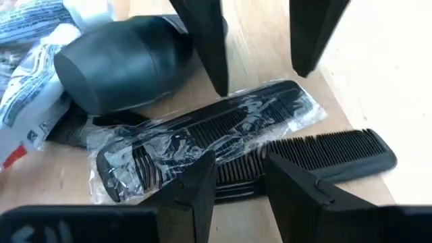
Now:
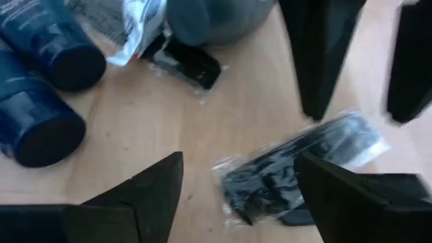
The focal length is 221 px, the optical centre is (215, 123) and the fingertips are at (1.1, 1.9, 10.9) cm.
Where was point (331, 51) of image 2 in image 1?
[207, 30]
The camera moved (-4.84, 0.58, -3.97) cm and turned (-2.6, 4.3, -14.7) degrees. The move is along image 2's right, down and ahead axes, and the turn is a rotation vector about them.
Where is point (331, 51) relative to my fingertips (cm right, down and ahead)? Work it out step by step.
Same point in image 1: (207, 30)
Lens distortion: small
Corrected for the turn = (207, 30) rotated by (2.6, -4.3, 14.7) degrees = (216, 17)
Shift in x = 216 - 331 = -115 px
Pixels from centre = 216 - 215 = 1 px
Depth = (focal length * move right - pixels from centre * move ahead) / shift = (221 * (-4.84) - 1 * (-3.97)) / (-115) = (-1069.64 - (-3.97)) / (-115) = -1065.67 / (-115) = 9.3 cm
Right of the camera = (x - centre x) * depth / focal length = (331 - 215) * 9.3 / 221 = 4.9 cm
Down from the camera = (y - centre y) * depth / focal length = (51 - 123) * 9.3 / 221 = -3.0 cm
Offset = (right, down, depth) - fingertips = (4.9, -3.0, 9.3) - (1.1, 1.9, 10.9) = (3.8, -4.9, -1.6) cm
Is that point where the fingertips would close? no
